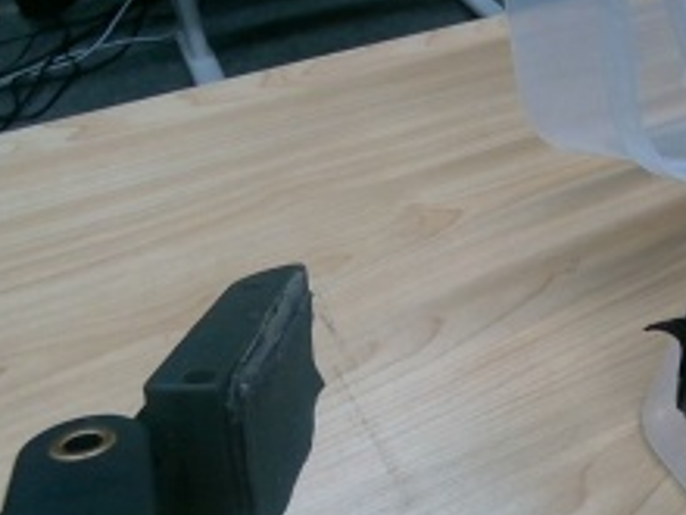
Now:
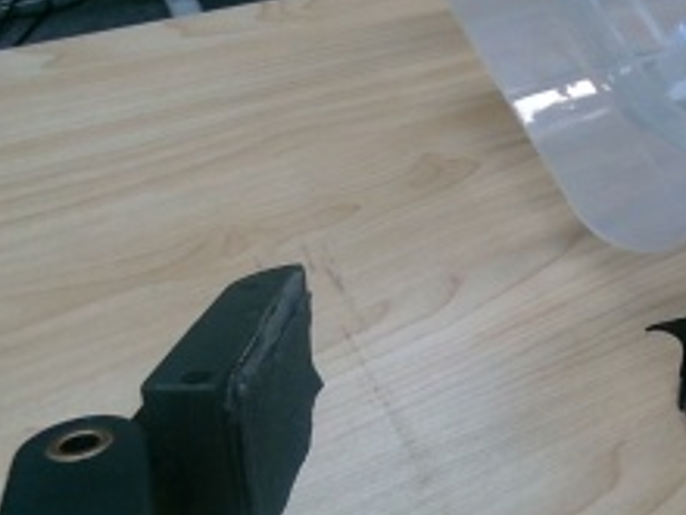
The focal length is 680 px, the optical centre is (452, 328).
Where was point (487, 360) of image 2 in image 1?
[466, 393]
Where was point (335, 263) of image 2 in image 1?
[328, 309]
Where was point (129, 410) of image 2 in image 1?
hidden
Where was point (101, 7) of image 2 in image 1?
[125, 68]
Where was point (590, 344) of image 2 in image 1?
[561, 376]
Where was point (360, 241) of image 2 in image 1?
[351, 288]
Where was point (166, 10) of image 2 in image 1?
[186, 68]
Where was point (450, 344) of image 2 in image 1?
[432, 380]
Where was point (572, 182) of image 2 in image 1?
[539, 228]
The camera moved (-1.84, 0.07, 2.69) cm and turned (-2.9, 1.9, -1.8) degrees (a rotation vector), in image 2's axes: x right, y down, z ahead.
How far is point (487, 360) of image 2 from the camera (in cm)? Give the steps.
Same point in image 1: (466, 393)
Lens distortion: small
Without the rotation = (466, 393) rotated by (2.9, -1.9, 1.8) degrees = (442, 358)
Disparity in x = 442 - 487 = -45 px
Pixels from centre = 442 - 452 = -10 px
Depth = (focal length * move right - pixels from centre * move ahead) / disparity = (680 * (-1.84) - (-10) * 2.69) / (-45) = (-1251.2 - (-26.9)) / (-45) = -1224.3 / (-45) = 27.2 cm
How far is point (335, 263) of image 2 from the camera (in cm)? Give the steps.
Same point in image 1: (328, 309)
Lens distortion: small
Without the rotation = (328, 309) rotated by (2.9, -1.9, 1.8) degrees = (305, 270)
Disparity in x = 305 - 335 = -30 px
Pixels from centre = 305 - 452 = -147 px
Depth = (focal length * move right - pixels from centre * move ahead) / disparity = (680 * (-1.84) - (-147) * 2.69) / (-30) = (-1251.2 - (-395.43)) / (-30) = -855.77 / (-30) = 28.5 cm
